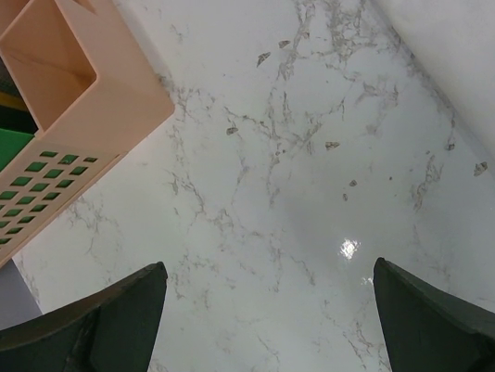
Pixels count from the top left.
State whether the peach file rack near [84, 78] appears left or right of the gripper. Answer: That's left.
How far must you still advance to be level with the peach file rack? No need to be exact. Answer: Around 0.24 m to go.
